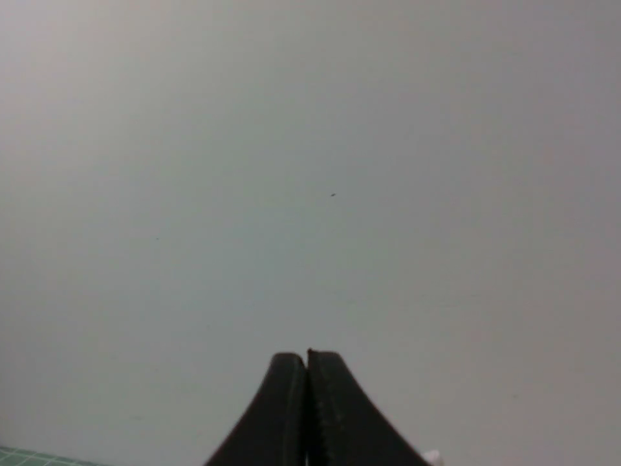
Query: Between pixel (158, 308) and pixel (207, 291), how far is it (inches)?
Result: 2.9 in
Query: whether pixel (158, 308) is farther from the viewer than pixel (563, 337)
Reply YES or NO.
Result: YES
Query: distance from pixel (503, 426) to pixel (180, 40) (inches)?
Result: 21.2 in
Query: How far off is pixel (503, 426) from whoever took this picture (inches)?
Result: 25.5 in
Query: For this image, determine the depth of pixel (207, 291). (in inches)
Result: 27.1 in
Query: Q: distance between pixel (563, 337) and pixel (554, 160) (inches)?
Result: 7.1 in
